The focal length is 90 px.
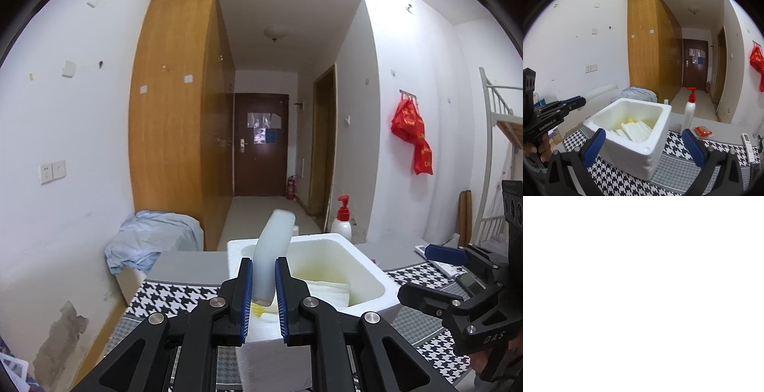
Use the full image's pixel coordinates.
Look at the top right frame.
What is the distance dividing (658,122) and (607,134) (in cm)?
10.6

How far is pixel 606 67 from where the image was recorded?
46.91 inches

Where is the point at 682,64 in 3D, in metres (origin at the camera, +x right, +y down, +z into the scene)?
(1.484, -1.478, 3.126)

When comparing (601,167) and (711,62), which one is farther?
(711,62)

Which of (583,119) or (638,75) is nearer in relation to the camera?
(583,119)

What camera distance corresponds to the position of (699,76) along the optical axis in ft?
10.024

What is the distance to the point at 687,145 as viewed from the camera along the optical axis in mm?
89

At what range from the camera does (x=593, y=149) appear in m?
0.074

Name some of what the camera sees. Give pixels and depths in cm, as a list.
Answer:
- red packet [702,131]: 32.1 cm
- table [673,170]: 21.6 cm

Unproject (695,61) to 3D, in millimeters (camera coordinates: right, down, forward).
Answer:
(1994, -1603, 2905)

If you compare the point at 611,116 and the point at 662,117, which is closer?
the point at 662,117

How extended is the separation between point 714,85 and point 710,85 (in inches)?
28.11

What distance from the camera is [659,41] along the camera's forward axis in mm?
1161

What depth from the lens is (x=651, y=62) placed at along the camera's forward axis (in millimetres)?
1340

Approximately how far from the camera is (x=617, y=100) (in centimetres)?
30.1

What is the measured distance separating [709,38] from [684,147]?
3.969 m

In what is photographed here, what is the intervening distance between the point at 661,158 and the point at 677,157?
0.055 m

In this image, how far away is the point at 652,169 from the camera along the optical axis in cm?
16.6
